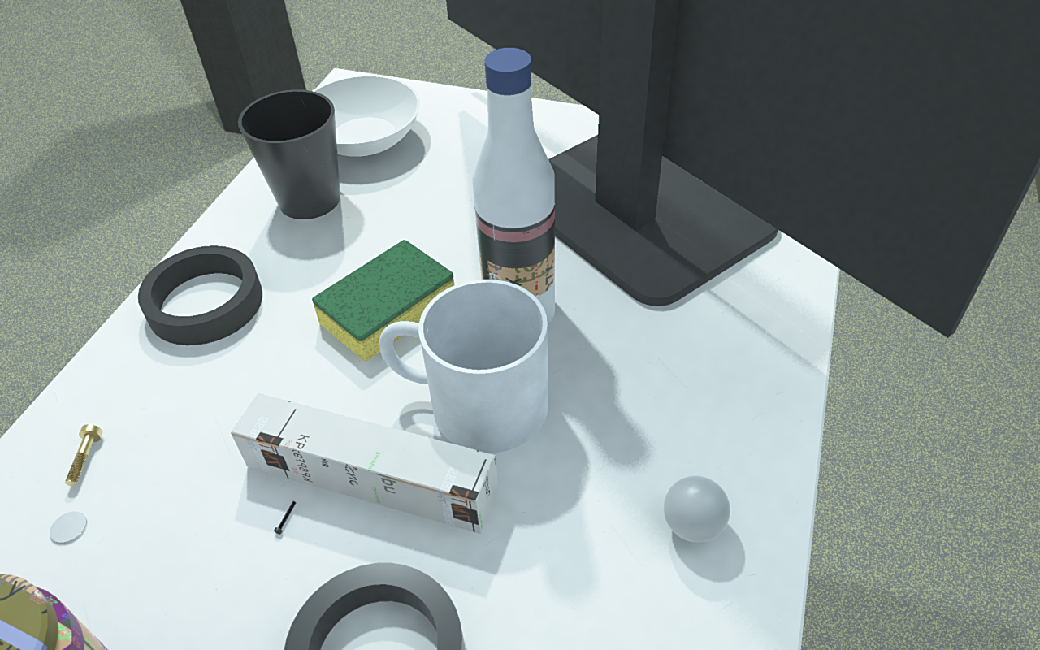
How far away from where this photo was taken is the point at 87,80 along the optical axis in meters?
2.27

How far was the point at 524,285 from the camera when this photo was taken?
64.6 cm

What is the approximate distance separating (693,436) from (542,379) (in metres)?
0.12

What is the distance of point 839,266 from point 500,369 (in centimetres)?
26.7

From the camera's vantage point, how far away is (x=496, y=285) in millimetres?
601

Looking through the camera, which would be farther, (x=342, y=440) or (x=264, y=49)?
(x=264, y=49)

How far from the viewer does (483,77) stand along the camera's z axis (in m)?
2.21

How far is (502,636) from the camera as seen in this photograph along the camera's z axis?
515 millimetres

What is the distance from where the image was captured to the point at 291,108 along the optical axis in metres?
0.79

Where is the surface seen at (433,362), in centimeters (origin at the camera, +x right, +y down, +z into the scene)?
(-5.8, 2.5, 55.6)

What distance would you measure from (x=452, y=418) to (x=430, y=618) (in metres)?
0.14

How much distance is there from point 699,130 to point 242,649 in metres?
0.50

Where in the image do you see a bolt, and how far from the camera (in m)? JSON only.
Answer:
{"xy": [83, 452], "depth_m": 0.608}

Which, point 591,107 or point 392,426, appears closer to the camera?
point 392,426

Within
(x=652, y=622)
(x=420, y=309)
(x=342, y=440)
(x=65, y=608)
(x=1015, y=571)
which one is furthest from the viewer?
(x=1015, y=571)

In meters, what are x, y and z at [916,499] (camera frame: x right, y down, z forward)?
(0.622, 0.274, 1.311)

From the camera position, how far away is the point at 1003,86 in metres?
0.46

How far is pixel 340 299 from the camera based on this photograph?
67.9cm
